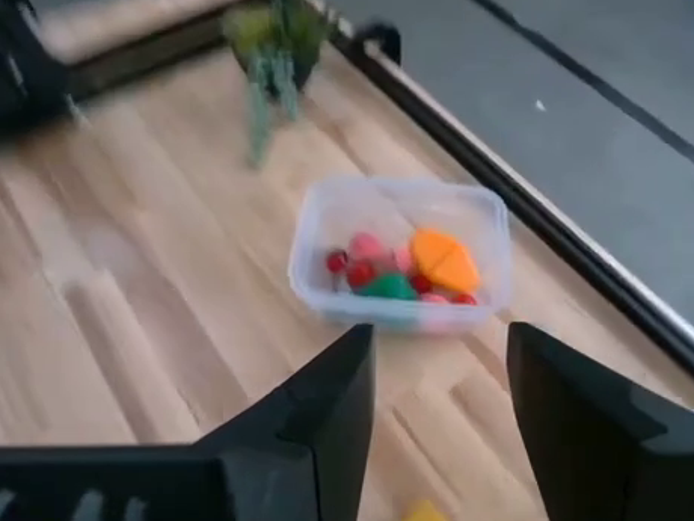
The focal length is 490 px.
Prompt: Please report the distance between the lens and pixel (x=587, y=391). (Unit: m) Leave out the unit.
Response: 0.068

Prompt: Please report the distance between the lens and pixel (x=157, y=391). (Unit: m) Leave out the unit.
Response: 0.432

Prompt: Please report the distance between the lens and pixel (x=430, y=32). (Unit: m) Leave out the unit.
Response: 2.063

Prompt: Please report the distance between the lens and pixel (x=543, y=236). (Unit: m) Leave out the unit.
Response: 0.489

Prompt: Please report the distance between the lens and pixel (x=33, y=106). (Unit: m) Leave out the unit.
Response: 0.581

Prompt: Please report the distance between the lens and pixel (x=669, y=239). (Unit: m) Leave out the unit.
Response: 1.489

